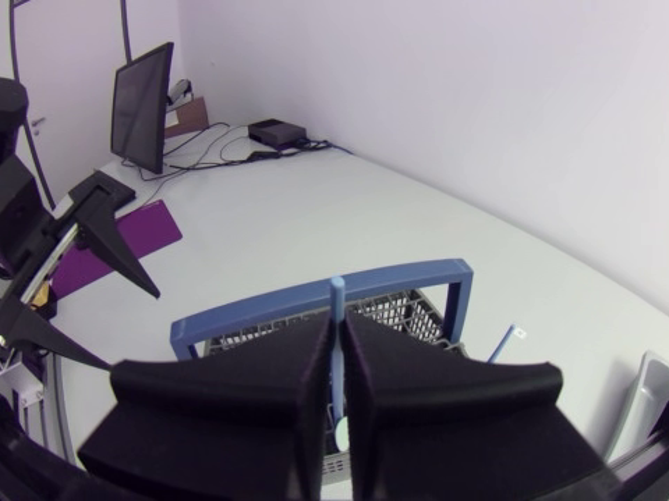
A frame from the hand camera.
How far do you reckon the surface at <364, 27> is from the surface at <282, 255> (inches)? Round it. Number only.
25
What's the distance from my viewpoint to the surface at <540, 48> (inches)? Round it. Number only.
16
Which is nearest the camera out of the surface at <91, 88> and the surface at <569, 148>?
surface at <569, 148>
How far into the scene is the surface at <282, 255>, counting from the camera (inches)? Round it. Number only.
22
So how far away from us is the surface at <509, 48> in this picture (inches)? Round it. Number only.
17
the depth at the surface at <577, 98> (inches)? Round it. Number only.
15
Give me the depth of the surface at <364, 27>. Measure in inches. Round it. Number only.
27
